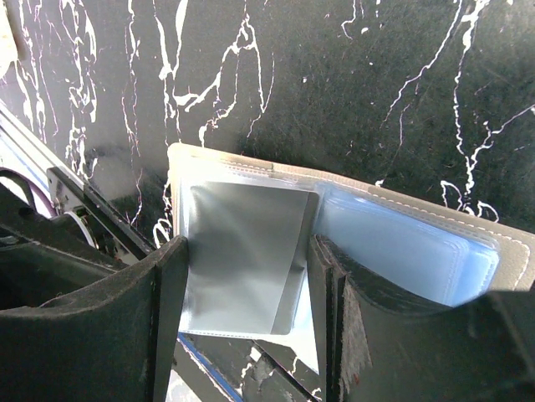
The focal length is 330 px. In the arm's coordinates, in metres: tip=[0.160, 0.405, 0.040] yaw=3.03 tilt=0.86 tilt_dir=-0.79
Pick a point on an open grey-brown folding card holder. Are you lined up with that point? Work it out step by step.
Open grey-brown folding card holder: pixel (351, 227)
Going straight down, the gripper lands at: (250, 241)
Offset right in the picture ≈ 0.041 m
Offset up in the picture ≈ 0.016 m
Picture right, in the arm's axes = (cos(yaw), sin(yaw)) = (cos(3.03), sin(3.03)) = (-0.994, 0.111)
Picture up, in the arm's axes = (-sin(yaw), cos(yaw)) = (-0.111, -0.994)
Move = offset right · picture right + offset up · picture up = 0.041 · (-0.994, 0.111) + 0.016 · (-0.111, -0.994) = (-0.043, -0.011) m
New position = tip + move = (0.160, 0.405) + (-0.043, -0.011) = (0.117, 0.394) m
Distance to move = √((-0.043)² + (-0.011)²) = 0.044 m
Lined up (within 0.02 m)? 0.044 ≥ 0.02, so no
